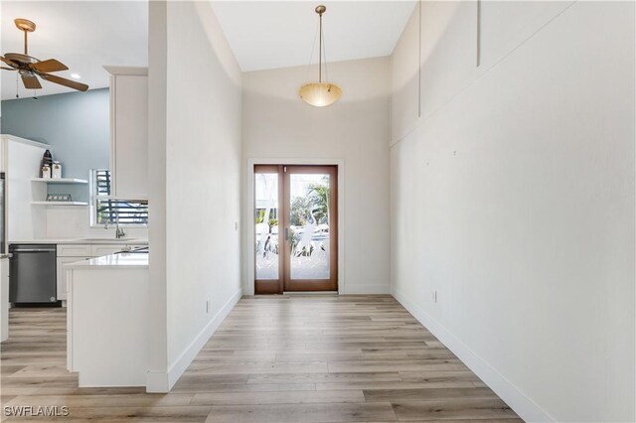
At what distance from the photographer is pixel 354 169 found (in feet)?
16.4

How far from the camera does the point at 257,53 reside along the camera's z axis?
440 centimetres

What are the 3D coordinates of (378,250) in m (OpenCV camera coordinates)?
(0.99, 0.65, 5.01)

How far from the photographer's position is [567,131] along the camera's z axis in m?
1.64

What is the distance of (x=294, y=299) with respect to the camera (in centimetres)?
471

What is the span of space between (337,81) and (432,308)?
146 inches

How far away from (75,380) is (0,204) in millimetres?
3317

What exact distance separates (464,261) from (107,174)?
5455mm

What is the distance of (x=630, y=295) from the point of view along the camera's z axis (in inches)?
52.0

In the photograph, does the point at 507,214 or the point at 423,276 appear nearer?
the point at 507,214

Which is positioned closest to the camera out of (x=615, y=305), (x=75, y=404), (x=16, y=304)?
(x=615, y=305)

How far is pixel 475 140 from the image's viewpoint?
252 centimetres

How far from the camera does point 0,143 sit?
4.26m

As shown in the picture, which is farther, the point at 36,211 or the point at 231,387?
the point at 36,211

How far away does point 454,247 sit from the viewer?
2875 millimetres

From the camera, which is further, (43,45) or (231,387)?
(43,45)

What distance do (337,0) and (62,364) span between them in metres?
4.54

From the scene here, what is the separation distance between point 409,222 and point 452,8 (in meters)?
2.42

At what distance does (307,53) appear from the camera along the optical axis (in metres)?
4.55

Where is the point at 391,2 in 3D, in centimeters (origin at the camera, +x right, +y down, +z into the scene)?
(87, -250, 363)

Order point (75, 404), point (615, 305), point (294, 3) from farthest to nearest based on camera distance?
point (294, 3) > point (75, 404) > point (615, 305)

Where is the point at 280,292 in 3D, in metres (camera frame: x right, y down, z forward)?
(-0.62, 1.34, 5.02)

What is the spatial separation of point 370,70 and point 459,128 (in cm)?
275
